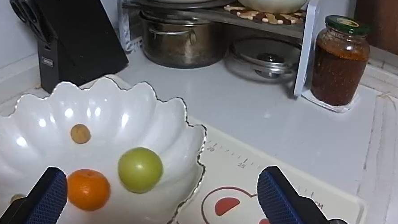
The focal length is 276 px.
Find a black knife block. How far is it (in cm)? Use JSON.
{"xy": [73, 28], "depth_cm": 44.3}
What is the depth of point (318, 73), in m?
0.424
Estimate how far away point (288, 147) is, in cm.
35.2
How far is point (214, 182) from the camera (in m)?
0.310
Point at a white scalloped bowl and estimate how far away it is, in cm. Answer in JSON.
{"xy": [15, 144], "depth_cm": 33.3}
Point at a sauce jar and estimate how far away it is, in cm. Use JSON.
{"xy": [339, 61], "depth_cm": 37.8}
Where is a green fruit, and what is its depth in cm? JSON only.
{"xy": [140, 169], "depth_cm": 27.1}
